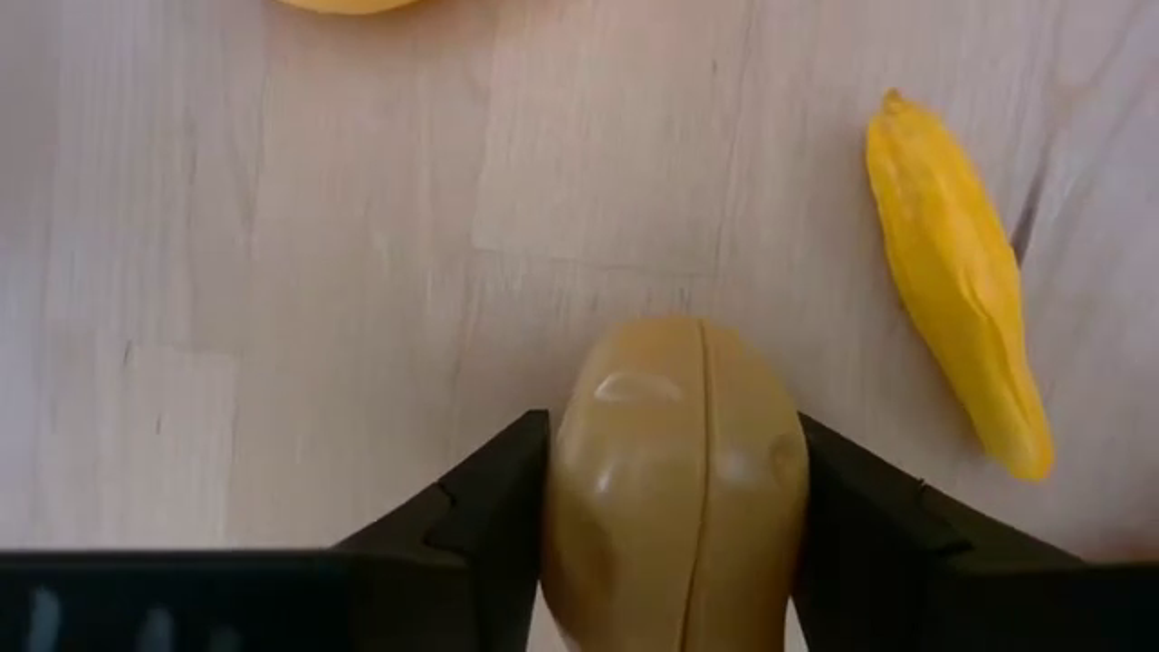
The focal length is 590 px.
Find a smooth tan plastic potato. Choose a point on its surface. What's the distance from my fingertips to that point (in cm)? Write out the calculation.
Where the fingertips would meet: at (639, 434), depth ≈ 11.0 cm
Smooth tan plastic potato: at (678, 471), depth ≈ 7.2 cm
Ahead = object depth - fingertip depth = 7.2 - 11.0 = -3.8 cm
Right of the fingertips ≈ 0.1 cm
Down from the fingertips ≈ -0.2 cm
Distance = sqrt(ahead^2 + right^2 + down^2) = sqrt((-3.8)^2 + 0.1^2 + (-0.2)^2) = 3.8 cm
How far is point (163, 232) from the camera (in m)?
0.114
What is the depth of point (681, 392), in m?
0.077
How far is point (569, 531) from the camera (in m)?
0.076
